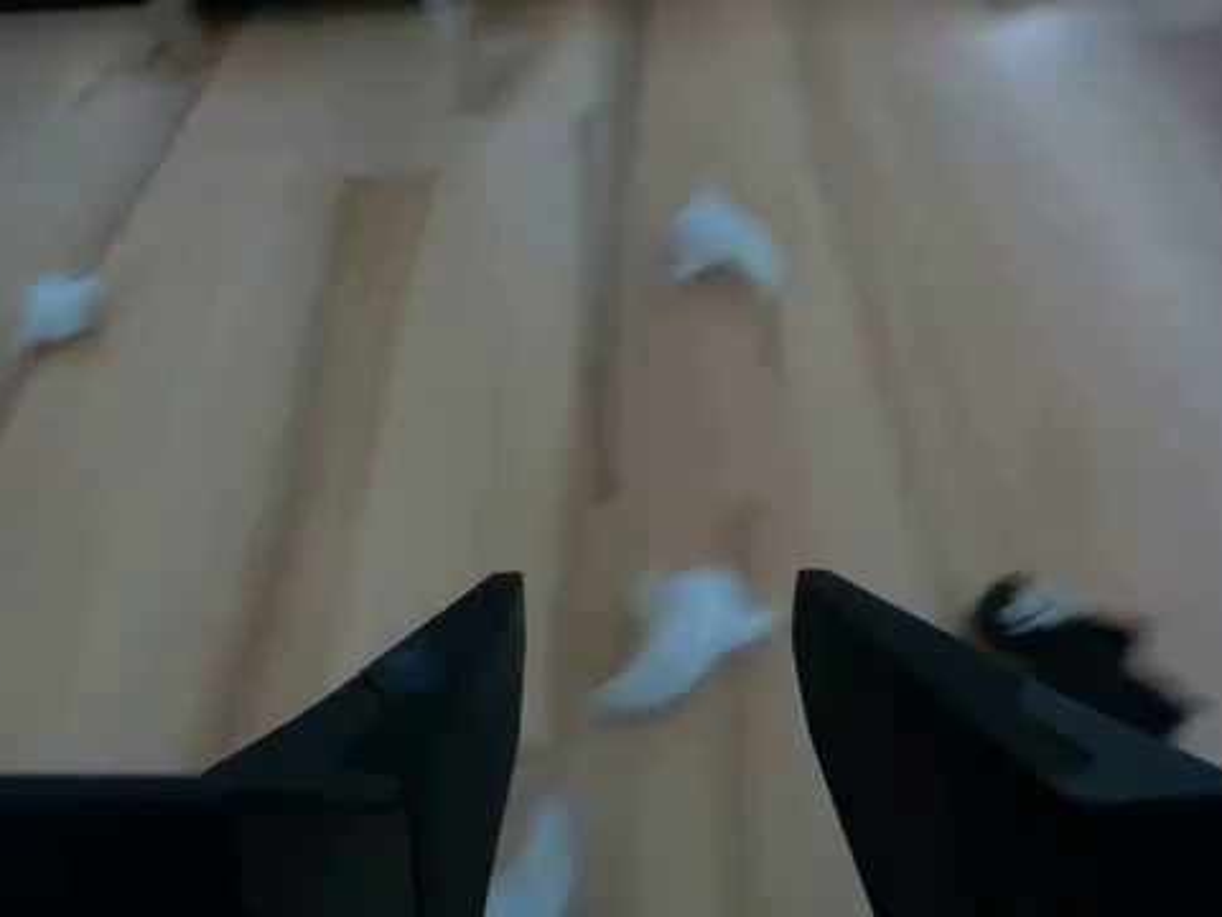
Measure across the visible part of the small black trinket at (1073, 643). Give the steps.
Actual size: about 3.9 cm
Opposite edges: (979, 596), (1190, 702)
Size in the image = sqrt((1190 - 979)^2 + (702 - 596)^2) = 236 px
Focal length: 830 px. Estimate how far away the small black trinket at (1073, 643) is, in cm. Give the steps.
Distance = focal length * actual size / size in the image = 830 * 3.9 / 236 = 13.7 cm
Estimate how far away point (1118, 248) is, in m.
0.218
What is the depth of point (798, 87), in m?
0.277
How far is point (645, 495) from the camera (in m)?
0.177
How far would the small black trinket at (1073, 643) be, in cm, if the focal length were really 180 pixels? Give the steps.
Distance = focal length * actual size / size in the image = 180 * 3.9 / 236 = 3.0 cm
